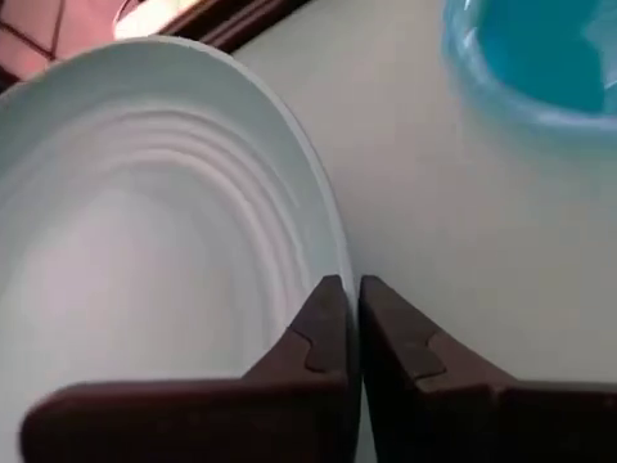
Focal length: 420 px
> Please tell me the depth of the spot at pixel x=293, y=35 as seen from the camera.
21.0 centimeters
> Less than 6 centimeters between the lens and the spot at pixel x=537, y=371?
no
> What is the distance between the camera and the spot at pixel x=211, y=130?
13.9 centimeters
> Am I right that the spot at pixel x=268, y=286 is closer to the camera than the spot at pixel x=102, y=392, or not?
no
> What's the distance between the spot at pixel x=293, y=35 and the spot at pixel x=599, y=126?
14.4 centimeters
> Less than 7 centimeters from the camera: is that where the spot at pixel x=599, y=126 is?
no
